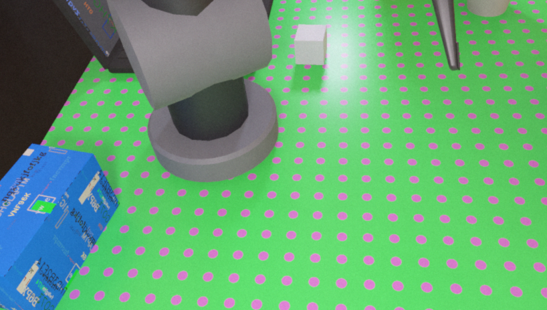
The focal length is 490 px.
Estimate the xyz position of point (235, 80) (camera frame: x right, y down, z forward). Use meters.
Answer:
(-0.037, -0.073, 0.474)

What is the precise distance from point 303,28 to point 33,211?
0.386 meters

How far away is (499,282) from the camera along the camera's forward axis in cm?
40.3

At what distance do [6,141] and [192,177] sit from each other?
433 millimetres

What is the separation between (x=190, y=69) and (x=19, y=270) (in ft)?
0.689

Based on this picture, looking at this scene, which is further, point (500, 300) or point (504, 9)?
point (504, 9)

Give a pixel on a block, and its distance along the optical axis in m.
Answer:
[311, 44], 0.609 m

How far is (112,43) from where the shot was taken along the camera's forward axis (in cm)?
66.6

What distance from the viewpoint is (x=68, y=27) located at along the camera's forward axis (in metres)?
0.939

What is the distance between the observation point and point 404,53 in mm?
630

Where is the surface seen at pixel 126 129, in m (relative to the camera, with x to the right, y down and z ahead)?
(-0.175, -0.030, 0.580)

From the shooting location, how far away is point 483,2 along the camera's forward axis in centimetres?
65.3

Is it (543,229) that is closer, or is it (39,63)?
(543,229)

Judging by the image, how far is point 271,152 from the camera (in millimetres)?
531

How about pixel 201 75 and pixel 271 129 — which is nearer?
pixel 201 75

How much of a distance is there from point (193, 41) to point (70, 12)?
0.914ft

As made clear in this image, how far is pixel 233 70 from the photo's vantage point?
445 mm

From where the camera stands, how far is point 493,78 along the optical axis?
579 millimetres
